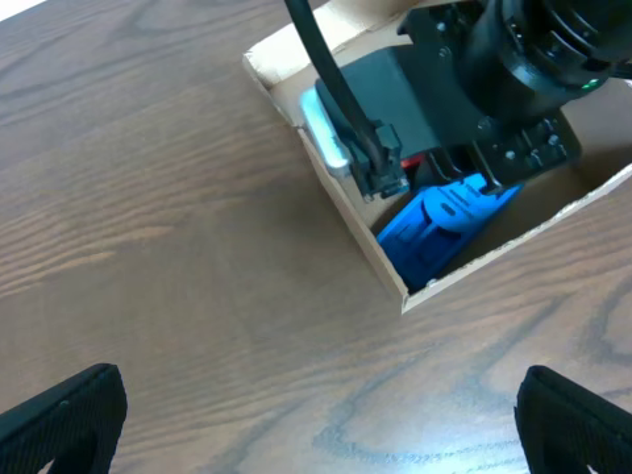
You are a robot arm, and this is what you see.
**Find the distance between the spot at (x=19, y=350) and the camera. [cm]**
39.7 centimeters.

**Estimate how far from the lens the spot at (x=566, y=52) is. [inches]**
6.1 inches.

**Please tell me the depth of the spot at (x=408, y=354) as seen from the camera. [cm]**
33.4 centimeters.

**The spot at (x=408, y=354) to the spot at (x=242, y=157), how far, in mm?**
233 millimeters.

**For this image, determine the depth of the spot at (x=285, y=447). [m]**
0.332 meters.

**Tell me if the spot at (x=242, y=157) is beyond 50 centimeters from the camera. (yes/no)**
No.

